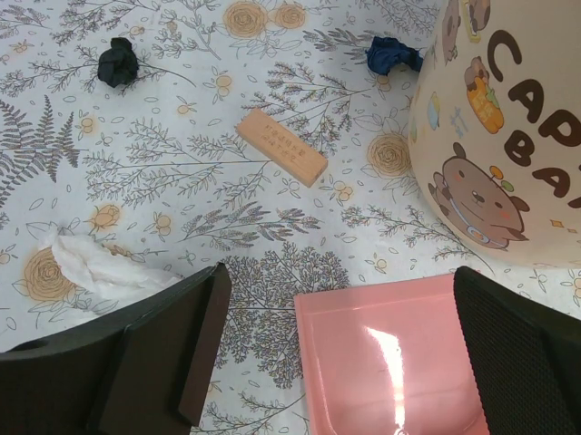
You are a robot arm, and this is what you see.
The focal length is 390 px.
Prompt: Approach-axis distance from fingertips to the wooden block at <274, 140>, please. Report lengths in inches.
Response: 6.6 inches.

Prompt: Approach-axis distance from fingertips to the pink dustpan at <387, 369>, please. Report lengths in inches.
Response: 0.8 inches.

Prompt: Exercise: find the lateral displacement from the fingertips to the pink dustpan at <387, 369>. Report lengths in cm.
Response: 3.3 centimetres to the right.

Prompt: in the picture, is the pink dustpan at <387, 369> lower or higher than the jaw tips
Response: Lower.

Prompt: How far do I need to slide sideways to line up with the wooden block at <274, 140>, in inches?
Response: 2.1 inches to the left.

